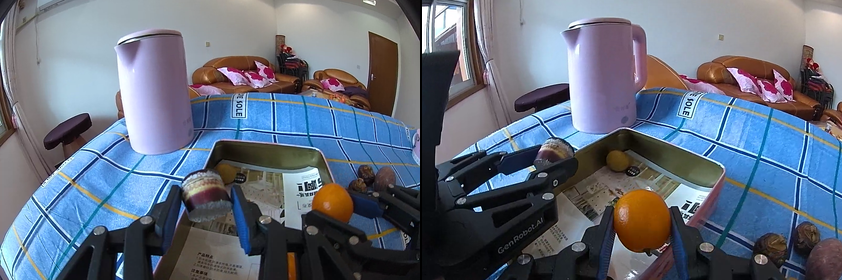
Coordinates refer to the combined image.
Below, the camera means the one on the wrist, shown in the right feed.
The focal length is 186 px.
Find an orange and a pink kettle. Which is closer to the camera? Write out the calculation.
Orange: pixel (642, 220), depth ~ 10.0 cm
Pink kettle: pixel (605, 75), depth ~ 28.6 cm
Comparison: 10.0 < 28.6
Answer: orange
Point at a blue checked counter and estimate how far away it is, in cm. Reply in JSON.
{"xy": [774, 149], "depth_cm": 24.2}
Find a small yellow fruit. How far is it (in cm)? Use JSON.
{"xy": [617, 161], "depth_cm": 23.2}
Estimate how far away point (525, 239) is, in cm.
7.5
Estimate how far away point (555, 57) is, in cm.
163.1
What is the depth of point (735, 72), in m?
1.796
